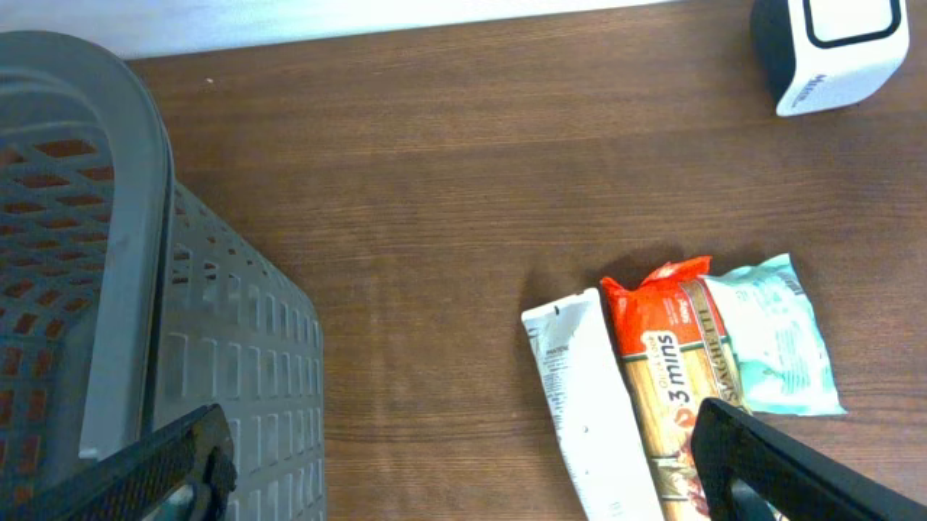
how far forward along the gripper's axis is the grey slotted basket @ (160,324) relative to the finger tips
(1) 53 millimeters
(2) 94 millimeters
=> (1)
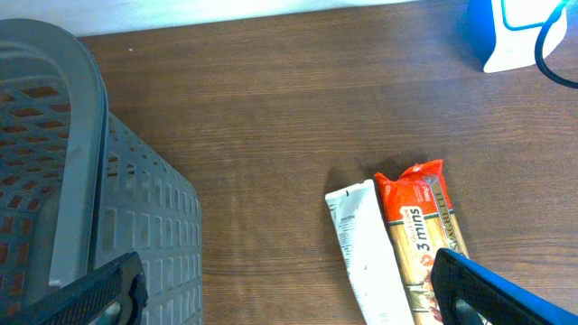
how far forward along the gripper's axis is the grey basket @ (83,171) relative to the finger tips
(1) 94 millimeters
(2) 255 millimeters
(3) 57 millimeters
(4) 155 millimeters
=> (3)
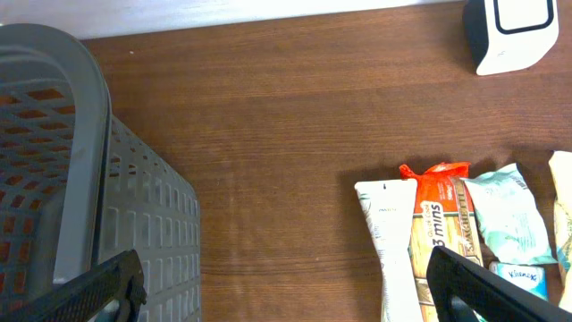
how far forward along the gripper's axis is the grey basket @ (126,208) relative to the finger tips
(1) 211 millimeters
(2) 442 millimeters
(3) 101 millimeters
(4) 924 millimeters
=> (3)
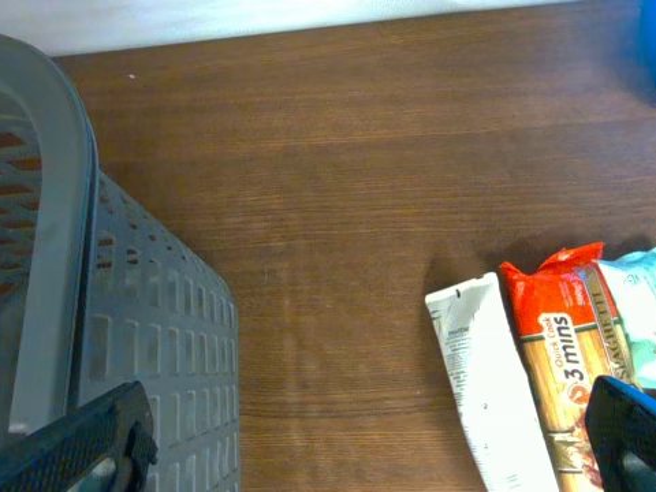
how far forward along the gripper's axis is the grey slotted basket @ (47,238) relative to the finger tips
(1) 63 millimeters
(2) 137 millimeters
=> (1)
